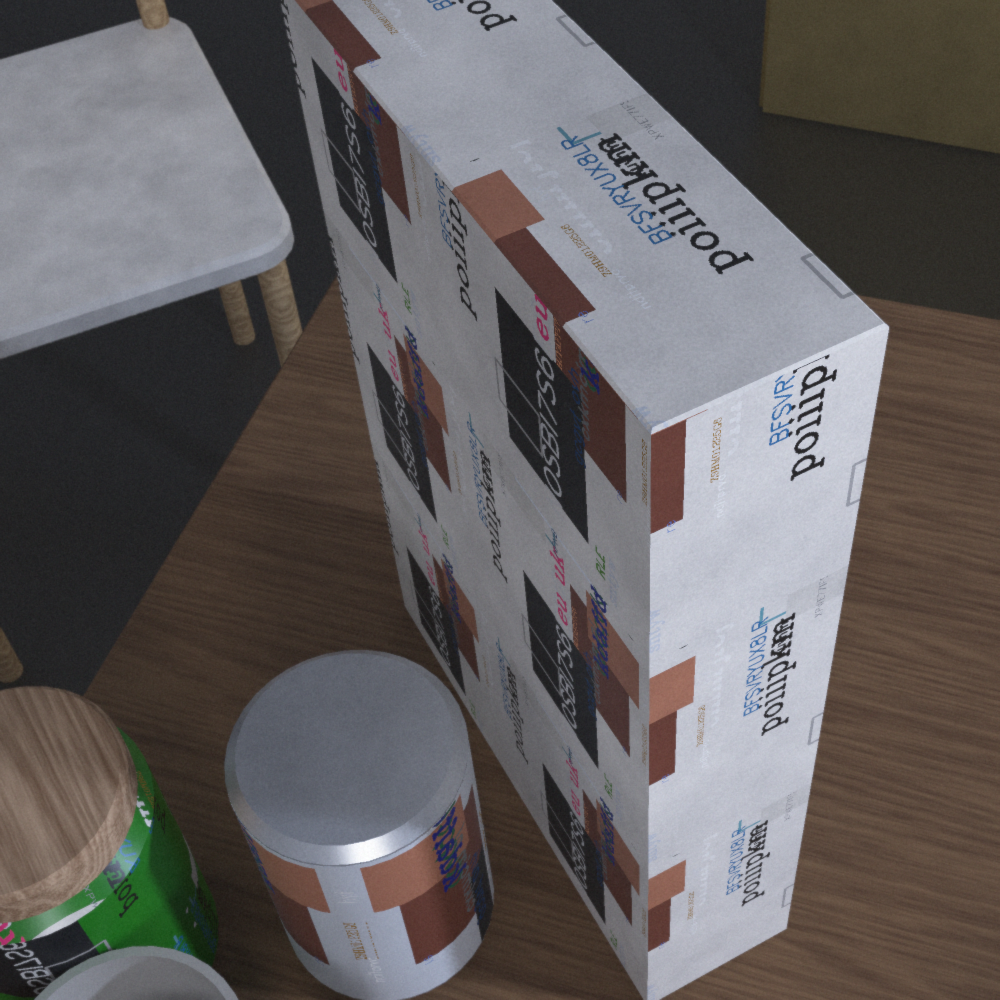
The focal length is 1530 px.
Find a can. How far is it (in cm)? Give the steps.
Location: (365, 821)
Endpoints: (249, 846), (479, 807)
Size in pixels = sqrt((479 - 249)^2 + (846 - 807)^2) = 233 px
Physical size: about 7.2 cm
Depth = focal length * physical size / size in pixels = 1530 * 7.2 / 233 = 47.3 cm
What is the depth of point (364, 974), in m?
0.497
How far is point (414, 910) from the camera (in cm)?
47.0
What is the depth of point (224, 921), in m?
0.542
